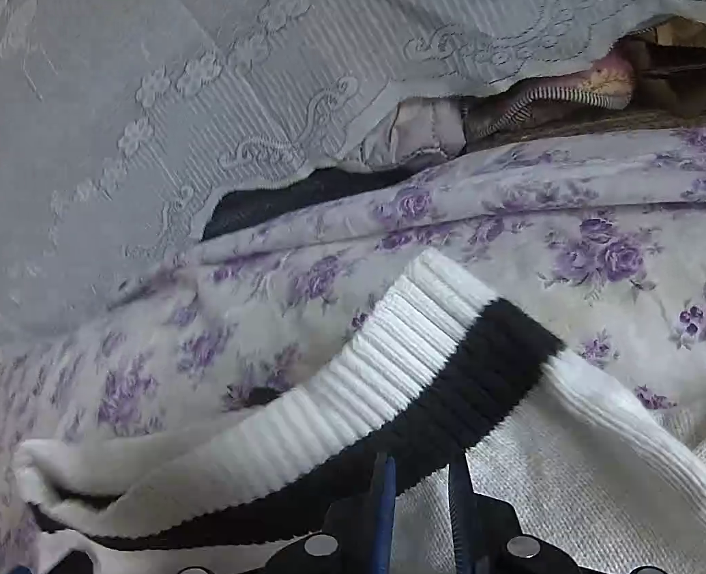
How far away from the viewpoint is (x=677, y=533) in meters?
0.071

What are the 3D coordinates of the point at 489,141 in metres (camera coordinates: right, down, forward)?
(0.113, -0.130, 0.338)

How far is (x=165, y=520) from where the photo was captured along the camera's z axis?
165 millimetres

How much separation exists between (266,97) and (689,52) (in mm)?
381

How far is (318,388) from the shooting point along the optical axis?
16.4 centimetres

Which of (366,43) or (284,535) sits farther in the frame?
(366,43)

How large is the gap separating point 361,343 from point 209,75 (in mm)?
349

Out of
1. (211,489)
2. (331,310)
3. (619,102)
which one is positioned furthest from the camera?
(619,102)

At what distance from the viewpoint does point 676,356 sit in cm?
12.6

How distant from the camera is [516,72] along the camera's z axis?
0.922 feet

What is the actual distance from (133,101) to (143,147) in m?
0.058

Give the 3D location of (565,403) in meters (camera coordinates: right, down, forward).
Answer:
(0.069, 0.037, 0.120)

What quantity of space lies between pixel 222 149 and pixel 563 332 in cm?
38.1

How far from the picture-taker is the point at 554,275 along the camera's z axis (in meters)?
0.173

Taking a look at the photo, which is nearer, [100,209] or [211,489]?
[211,489]

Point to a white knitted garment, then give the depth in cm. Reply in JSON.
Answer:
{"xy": [589, 510], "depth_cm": 9.6}

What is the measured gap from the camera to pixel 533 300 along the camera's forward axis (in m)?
0.171

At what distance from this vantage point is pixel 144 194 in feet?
1.501
